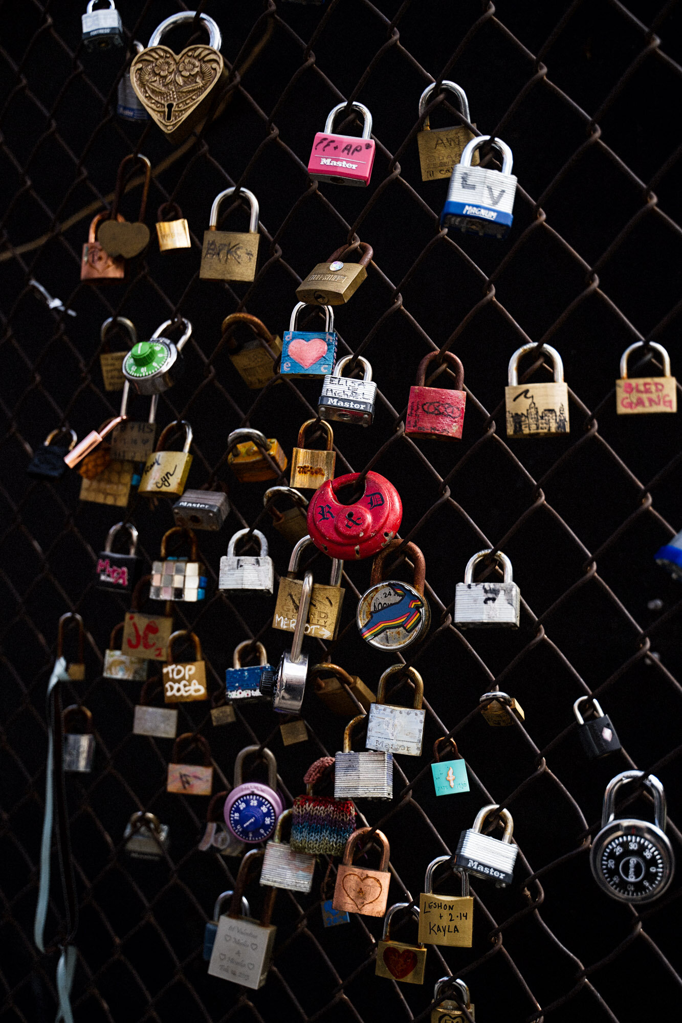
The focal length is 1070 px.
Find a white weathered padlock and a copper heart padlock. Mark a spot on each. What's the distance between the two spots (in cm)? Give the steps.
White weathered padlock: pixel (480, 193), depth ≈ 66.7 cm
Copper heart padlock: pixel (126, 229), depth ≈ 83.6 cm
Gap in the image plane ≈ 25.5 cm
Depth gap = 83.6 - 66.7 = 16.9 cm
Total distance = sqrt(gap in the image plane^2 + depth gap^2) = sqrt(25.5^2 + 16.9^2) = 30.6 cm
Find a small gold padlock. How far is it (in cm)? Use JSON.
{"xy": [442, 138], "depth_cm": 71.0}
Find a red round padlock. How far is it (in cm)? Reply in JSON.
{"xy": [354, 517], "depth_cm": 70.6}
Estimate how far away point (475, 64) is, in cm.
89.4
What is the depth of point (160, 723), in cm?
86.4
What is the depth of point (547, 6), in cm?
87.0
